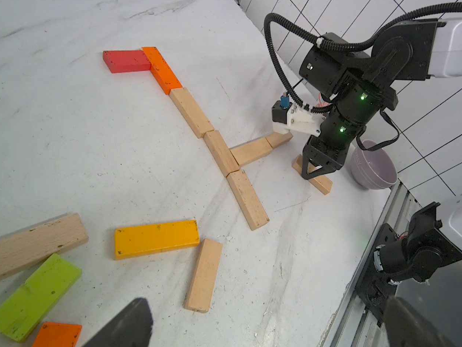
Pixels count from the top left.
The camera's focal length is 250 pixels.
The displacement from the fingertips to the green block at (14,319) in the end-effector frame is 20.0 centimetres to the left, 10.5 centimetres down and 6.6 centimetres forward.
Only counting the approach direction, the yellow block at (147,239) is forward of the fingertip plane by 15.2 centimetres.
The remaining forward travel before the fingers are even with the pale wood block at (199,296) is 12.5 centimetres.
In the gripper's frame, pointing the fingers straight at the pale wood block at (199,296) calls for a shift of 7.0 centimetres to the left and 15.7 centimetres down.
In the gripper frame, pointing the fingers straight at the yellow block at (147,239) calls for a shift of 12.8 centimetres to the left and 10.5 centimetres down.
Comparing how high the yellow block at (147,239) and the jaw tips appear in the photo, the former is higher.
